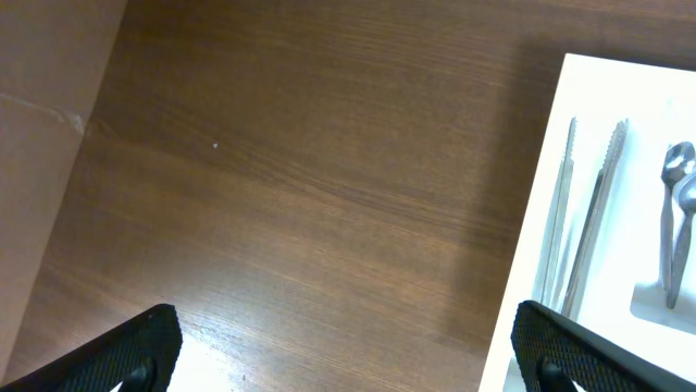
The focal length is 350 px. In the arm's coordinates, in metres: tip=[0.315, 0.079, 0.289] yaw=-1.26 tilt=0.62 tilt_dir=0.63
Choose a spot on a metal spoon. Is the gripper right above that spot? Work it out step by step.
Metal spoon: pixel (680, 159)
Going straight down, the gripper lands at: (406, 263)
Offset right in the picture ≈ 0.256 m
Offset up in the picture ≈ 0.101 m
Picture right, in the arm's axes = (cos(yaw), sin(yaw)) = (cos(-1.26), sin(-1.26)) = (0.306, -0.952)
Picture up, in the arm's axes = (-sin(yaw), cos(yaw)) = (0.952, 0.306)
Move = offset right × picture right + offset up × picture up = 0.256 × (0.306, -0.952) + 0.101 × (0.952, 0.306) = (0.174, -0.213) m
Target = tip + move = (0.315, 0.079) + (0.174, -0.213) = (0.489, -0.134) m
Length of the move = √(0.174² + (-0.213)²) = 0.275 m
Lined up (within 0.02 m)? 0.275 ≥ 0.02, so no
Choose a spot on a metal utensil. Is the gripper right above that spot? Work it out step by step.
Metal utensil: pixel (605, 175)
Going straight down, the gripper lands at: (406, 263)
Offset right in the picture ≈ 0.197 m
Offset up in the picture ≈ 0.089 m
Picture right, in the arm's axes = (cos(yaw), sin(yaw)) = (cos(-1.26), sin(-1.26)) = (0.306, -0.952)
Picture up, in the arm's axes = (-sin(yaw), cos(yaw)) = (0.952, 0.306)
Move = offset right × picture right + offset up × picture up = 0.197 × (0.306, -0.952) + 0.089 × (0.952, 0.306) = (0.145, -0.160) m
Target = tip + move = (0.315, 0.079) + (0.145, -0.160) = (0.460, -0.081) m
Length of the move = √(0.145² + (-0.160)²) = 0.216 m
Lined up (within 0.02 m)? 0.216 ≥ 0.02, so no
